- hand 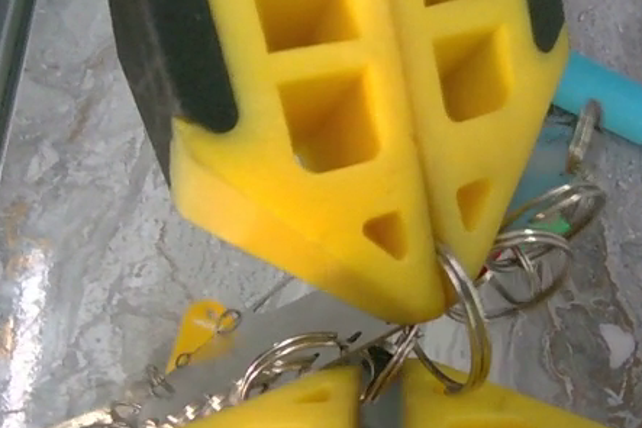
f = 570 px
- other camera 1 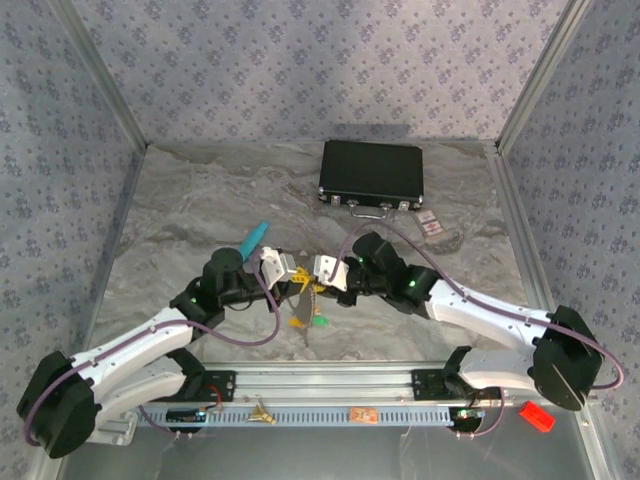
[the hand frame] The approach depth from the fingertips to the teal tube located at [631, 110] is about 24 centimetres.
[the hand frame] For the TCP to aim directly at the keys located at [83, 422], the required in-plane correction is 11 centimetres to the left and 11 centimetres down.
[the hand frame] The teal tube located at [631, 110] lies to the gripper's right.
